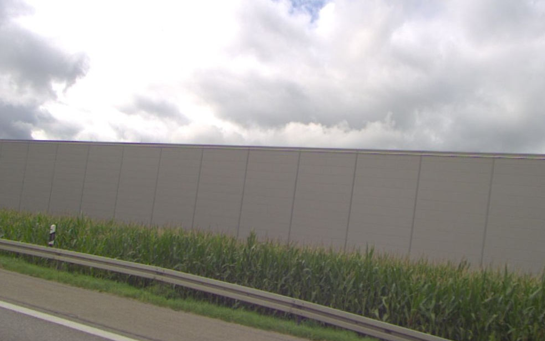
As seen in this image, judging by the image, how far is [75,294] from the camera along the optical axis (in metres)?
11.4

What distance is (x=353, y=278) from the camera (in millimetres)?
12987

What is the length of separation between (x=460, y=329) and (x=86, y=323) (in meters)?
7.76

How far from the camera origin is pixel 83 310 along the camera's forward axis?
916cm

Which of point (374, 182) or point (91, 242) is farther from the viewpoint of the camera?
point (374, 182)

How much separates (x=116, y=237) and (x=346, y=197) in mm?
46978

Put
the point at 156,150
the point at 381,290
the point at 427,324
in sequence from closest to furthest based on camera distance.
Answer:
the point at 427,324, the point at 381,290, the point at 156,150

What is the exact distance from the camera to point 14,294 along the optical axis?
9.88 meters

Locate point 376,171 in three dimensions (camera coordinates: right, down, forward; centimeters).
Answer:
(1160, 9, 6116)

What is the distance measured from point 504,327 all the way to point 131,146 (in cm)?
7436

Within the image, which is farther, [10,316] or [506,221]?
[506,221]

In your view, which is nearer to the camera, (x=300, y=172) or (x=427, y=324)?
(x=427, y=324)

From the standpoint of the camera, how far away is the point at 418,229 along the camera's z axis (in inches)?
2260

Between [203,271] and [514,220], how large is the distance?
45.6 meters

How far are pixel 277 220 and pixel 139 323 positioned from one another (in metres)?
58.0

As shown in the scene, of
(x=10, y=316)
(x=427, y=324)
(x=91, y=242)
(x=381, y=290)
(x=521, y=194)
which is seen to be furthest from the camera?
(x=521, y=194)

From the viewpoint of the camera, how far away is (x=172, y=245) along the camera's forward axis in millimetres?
16088

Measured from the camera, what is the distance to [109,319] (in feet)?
27.7

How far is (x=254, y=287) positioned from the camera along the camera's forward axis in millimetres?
14298

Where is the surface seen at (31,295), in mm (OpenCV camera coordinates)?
(-4513, 2239, 10126)

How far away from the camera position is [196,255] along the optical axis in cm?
1658

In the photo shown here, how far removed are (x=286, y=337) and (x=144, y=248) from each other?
9.28 metres

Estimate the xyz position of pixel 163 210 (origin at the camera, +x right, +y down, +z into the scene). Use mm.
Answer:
(-14968, 5334, 75900)
